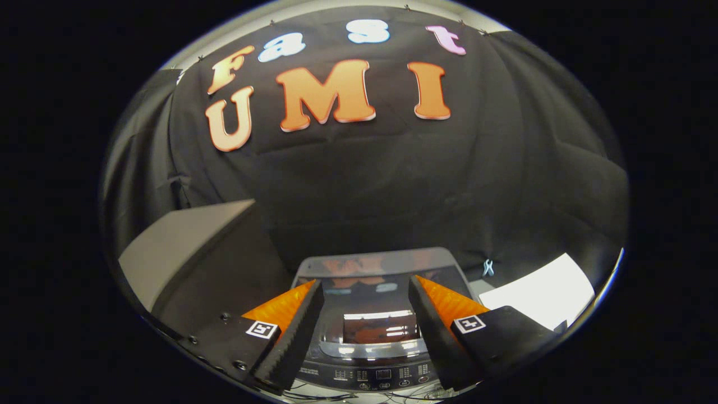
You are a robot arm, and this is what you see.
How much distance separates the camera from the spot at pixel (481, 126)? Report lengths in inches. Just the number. 25.3
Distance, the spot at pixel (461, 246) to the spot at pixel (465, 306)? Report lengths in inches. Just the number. 41.1
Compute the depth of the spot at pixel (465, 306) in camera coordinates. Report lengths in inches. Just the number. 3.3
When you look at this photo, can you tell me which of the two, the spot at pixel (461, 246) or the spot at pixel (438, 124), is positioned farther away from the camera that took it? spot at pixel (461, 246)
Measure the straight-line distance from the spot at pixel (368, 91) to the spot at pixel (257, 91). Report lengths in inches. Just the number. 18.7
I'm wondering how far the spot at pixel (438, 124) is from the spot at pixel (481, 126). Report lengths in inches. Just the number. 9.7
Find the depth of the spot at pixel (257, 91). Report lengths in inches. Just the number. 19.8
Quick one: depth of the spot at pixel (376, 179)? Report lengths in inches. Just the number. 29.2
